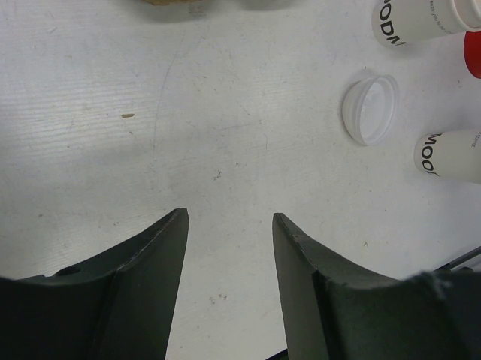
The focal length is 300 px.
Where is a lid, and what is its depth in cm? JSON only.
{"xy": [370, 105], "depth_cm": 39.2}
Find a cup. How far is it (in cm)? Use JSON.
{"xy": [449, 155], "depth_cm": 40.9}
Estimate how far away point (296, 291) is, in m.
0.088
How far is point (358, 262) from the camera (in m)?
0.447
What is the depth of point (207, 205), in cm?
33.6
